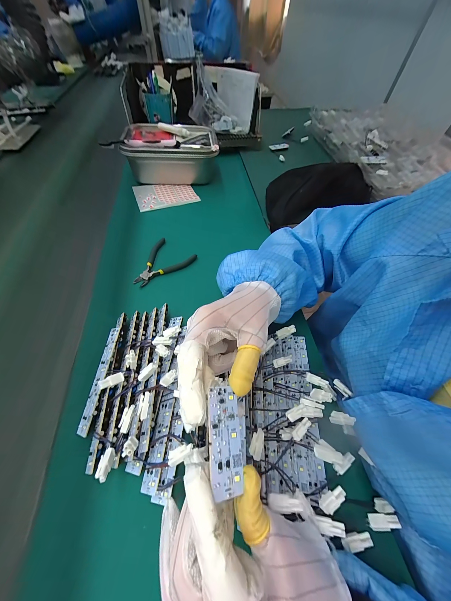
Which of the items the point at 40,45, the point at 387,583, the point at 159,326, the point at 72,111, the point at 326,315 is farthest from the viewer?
the point at 72,111

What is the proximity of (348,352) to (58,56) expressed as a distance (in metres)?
2.848

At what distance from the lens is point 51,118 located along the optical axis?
2.984ft

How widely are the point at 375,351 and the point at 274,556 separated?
185 millimetres

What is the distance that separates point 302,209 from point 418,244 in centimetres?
30.9

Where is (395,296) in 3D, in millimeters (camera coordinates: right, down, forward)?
(180, -5, 219)

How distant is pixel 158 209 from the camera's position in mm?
516

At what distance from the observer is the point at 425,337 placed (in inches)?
6.91

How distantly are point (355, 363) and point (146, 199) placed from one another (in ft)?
1.853

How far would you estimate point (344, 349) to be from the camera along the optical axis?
0.261 meters

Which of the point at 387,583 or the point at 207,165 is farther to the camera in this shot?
the point at 207,165

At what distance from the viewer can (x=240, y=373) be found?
158 millimetres

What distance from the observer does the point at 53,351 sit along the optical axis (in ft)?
1.509

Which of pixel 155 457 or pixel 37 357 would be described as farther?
pixel 37 357

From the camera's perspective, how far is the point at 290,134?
0.764 metres

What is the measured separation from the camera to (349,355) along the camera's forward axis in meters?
0.251

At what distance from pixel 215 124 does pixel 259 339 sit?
30.65 inches

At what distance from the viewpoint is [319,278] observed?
0.344 meters

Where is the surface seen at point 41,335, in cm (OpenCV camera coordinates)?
(-40.6, 7.8, 45.7)

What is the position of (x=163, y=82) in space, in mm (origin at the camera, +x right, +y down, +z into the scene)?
(-206, -723, 687)

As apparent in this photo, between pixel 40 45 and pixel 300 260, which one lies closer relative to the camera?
pixel 300 260

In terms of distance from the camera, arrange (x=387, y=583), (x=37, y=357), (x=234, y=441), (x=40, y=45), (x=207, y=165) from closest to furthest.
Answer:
(x=234, y=441) < (x=387, y=583) < (x=37, y=357) < (x=207, y=165) < (x=40, y=45)

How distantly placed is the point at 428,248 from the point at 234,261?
0.198 m
